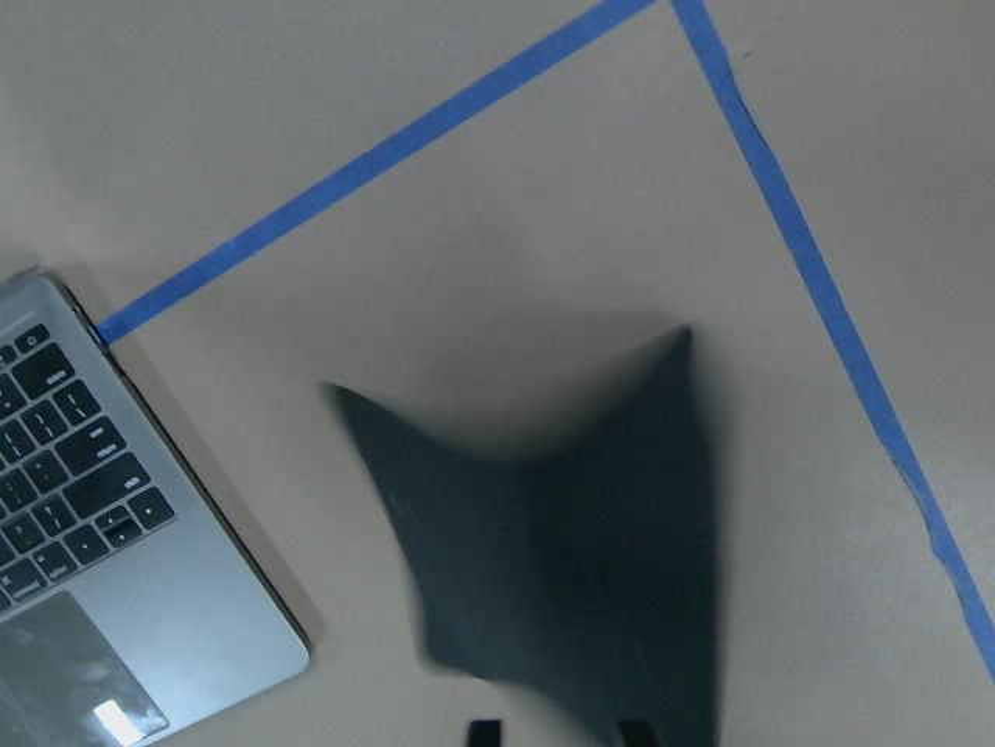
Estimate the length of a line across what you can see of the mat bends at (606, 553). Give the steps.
Real size ≈ 13.6 cm
Opposite edges: (416, 584), (717, 535)
Size in the image = √((717 - 416)² + (584 - 535)²) = 305 px
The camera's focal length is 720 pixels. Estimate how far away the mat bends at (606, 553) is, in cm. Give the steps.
Depth = focal length · real size / size in the image = 720 · 13.6 / 305 = 32.1 cm
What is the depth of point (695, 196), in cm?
27.7
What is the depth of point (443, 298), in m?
0.294
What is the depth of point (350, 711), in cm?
35.1
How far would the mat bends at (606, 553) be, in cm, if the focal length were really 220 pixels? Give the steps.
Depth = focal length · real size / size in the image = 220 · 13.6 / 305 = 9.8 cm
